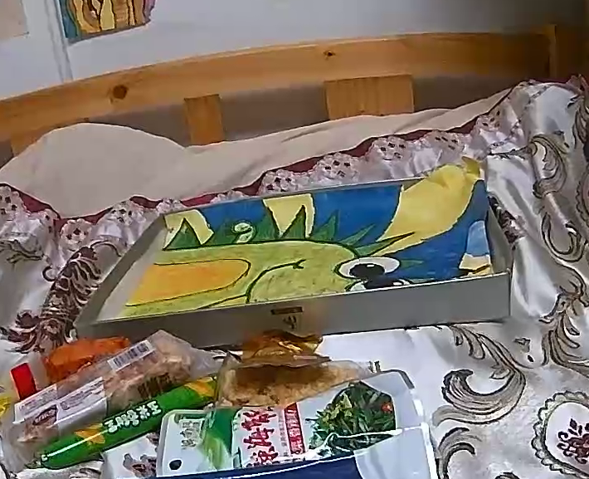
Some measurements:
<question>Estimate depth: the surface at [518, 211].
a: 260.7 cm b: 58.7 cm c: 549.1 cm d: 123.7 cm</question>
<answer>b</answer>
<question>Can you estimate how far the surface at [518, 211] is from the surface at [15, 469]?
a: 77.7 cm b: 49.9 cm</question>
<answer>b</answer>
<question>Depth to the surface at [486, 135], please.
a: 71.4 cm b: 19.6 cm c: 37.5 cm d: 136.3 cm</question>
<answer>a</answer>
<question>I need to know which is nearer the camera, the surface at [142, 474] or the surface at [189, 30].
a: the surface at [189, 30] b: the surface at [142, 474]</question>
<answer>b</answer>
<question>Work out how far the surface at [15, 469] is from the camera's viewpoint.
a: 148.5 cm b: 71.6 cm c: 308.2 cm d: 34.5 cm</question>
<answer>d</answer>
